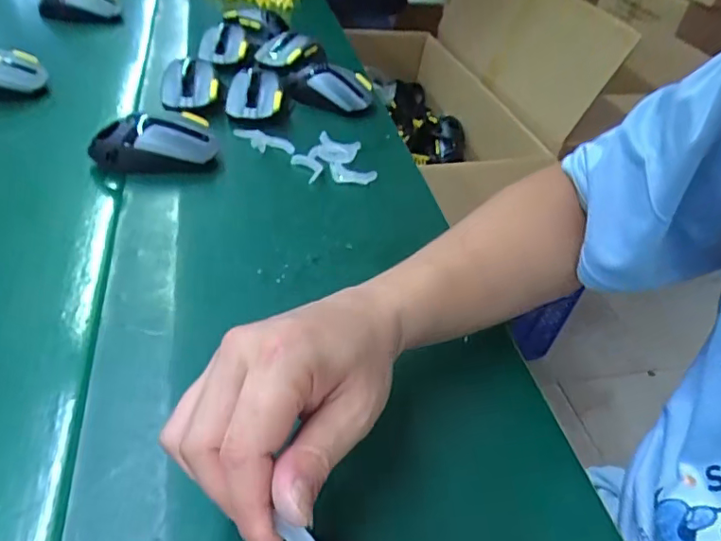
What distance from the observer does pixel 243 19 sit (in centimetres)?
86.8

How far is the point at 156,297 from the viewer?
39.7 cm

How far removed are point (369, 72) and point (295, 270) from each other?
0.765 metres

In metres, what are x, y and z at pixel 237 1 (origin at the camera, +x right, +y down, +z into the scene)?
(-0.248, -0.540, 1.074)

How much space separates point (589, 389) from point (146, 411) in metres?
1.139

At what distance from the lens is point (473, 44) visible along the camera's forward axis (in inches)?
45.56

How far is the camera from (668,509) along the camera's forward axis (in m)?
0.300

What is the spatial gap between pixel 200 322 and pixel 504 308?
214mm

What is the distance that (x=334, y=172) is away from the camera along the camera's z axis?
0.555 m

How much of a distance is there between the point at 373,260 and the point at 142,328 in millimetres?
194

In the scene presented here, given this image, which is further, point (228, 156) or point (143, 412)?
point (228, 156)

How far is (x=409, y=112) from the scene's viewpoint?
1046 millimetres

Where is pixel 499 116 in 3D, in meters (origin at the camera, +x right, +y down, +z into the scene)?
(0.368, -0.409, 1.424)

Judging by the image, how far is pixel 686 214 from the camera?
0.999ft

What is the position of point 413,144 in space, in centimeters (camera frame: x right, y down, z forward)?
(9.5, -22.8, 96.6)

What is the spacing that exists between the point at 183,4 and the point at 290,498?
1.146 meters

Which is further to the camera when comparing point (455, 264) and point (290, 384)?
point (455, 264)

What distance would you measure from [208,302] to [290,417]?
0.202 m

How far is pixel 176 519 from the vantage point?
28.1 centimetres

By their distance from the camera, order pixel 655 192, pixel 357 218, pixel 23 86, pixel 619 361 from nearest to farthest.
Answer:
pixel 655 192 → pixel 357 218 → pixel 23 86 → pixel 619 361

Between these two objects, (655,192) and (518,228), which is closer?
(655,192)

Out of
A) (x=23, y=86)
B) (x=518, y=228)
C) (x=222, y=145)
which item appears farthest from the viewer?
(x=23, y=86)

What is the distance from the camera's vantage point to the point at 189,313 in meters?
0.388
